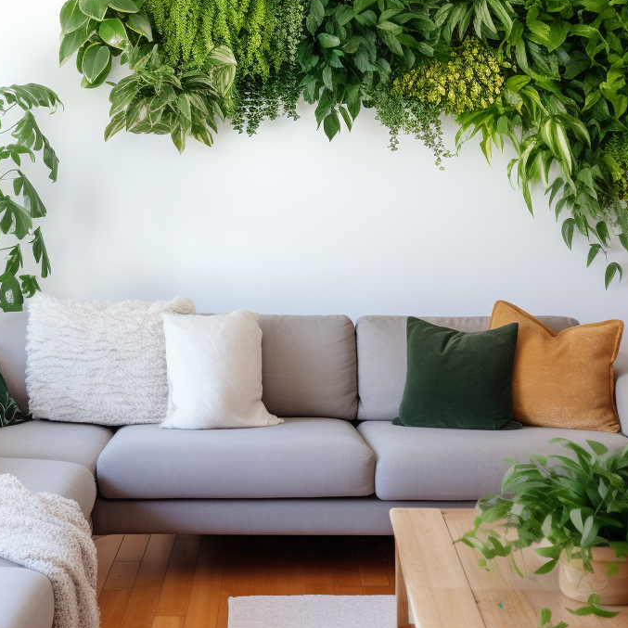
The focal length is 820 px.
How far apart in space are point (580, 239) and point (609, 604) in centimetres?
223

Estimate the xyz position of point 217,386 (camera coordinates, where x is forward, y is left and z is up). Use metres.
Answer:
(2.86, 0.33, -0.25)

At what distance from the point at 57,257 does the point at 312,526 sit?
165 centimetres

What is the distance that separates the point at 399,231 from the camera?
357 centimetres

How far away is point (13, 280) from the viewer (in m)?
3.18

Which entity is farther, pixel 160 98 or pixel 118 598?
pixel 160 98

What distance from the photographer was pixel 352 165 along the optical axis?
350cm

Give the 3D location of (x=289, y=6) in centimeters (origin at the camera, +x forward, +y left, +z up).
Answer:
(317, 9, 121)

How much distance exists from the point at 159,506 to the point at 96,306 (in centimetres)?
84

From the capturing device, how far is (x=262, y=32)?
10.3ft

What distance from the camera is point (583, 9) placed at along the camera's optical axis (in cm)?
324

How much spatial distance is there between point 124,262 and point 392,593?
1.76 metres

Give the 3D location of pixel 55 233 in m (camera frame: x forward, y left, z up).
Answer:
(3.50, 1.11, 0.35)

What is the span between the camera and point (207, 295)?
3.56 meters

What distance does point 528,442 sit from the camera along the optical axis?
108 inches

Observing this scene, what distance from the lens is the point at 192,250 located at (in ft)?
11.6

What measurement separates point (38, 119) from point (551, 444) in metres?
2.41

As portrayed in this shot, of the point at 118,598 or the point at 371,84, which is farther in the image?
the point at 371,84

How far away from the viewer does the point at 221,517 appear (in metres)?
2.68

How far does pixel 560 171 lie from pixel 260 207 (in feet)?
4.19
